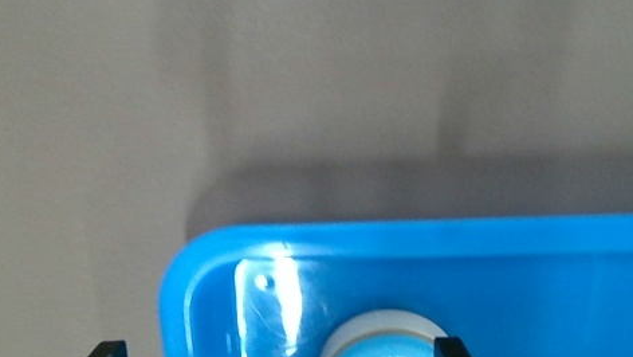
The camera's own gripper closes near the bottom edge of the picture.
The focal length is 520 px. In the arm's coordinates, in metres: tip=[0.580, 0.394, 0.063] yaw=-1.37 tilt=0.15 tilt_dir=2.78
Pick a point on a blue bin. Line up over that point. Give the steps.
Blue bin: pixel (602, 318)
Where the gripper would land: (300, 261)
Gap right in the image ≈ 0.131 m
Gap up in the image ≈ -0.027 m
Image right, in the arm's axes = (cos(yaw), sin(yaw)) = (cos(-1.37), sin(-1.37)) = (0.199, -0.980)
Image up, in the arm's axes = (-sin(yaw), cos(yaw)) = (0.980, 0.199)
Move = gap right × image right + gap up × image up = 0.131 × (0.199, -0.980) + (-0.027) × (0.980, 0.199) = (0.000, -0.134) m
Goal = tip + move = (0.580, 0.394) + (0.000, -0.134) = (0.580, 0.260) m
Distance to move = √(0.000² + (-0.134)²) = 0.134 m
Lined up already (within 0.02 m)? 0.134 ≥ 0.02, so no
